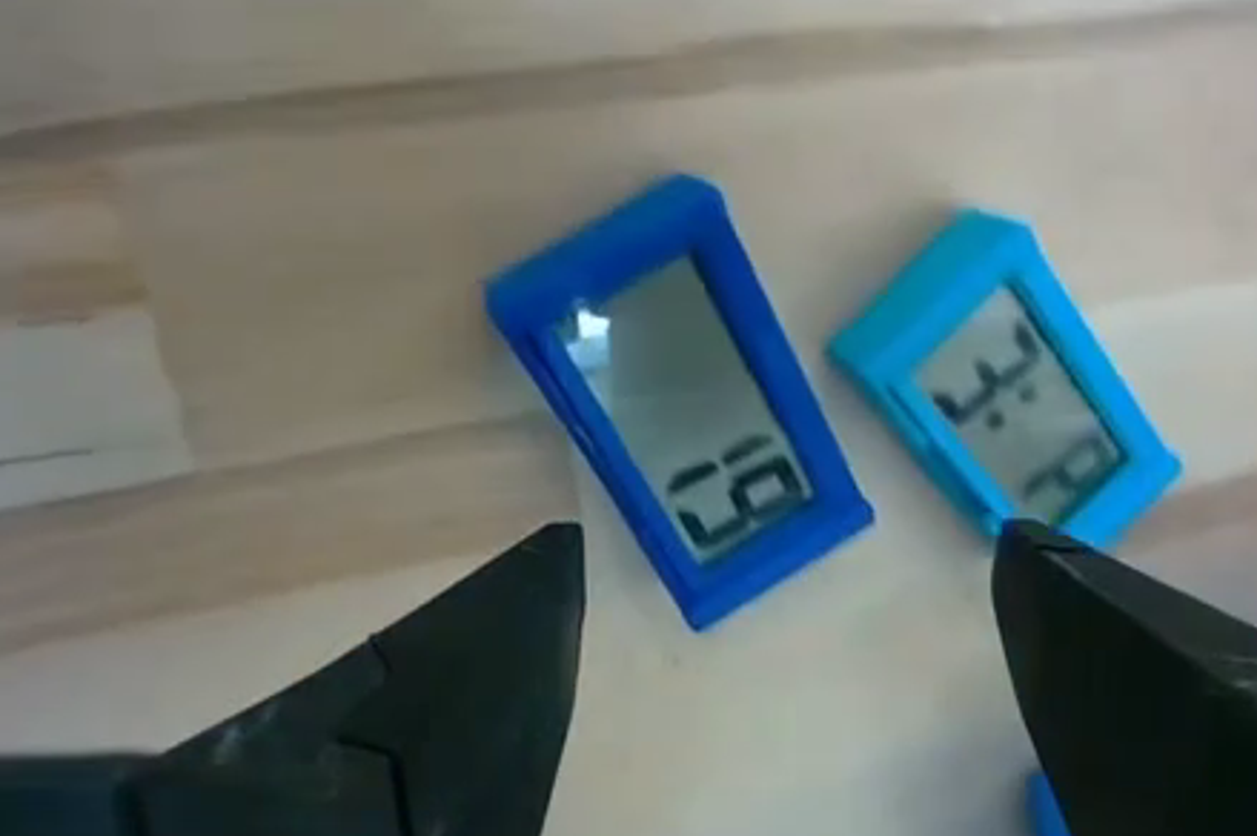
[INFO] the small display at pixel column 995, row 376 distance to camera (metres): 0.152
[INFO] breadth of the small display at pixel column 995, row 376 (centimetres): 2.1
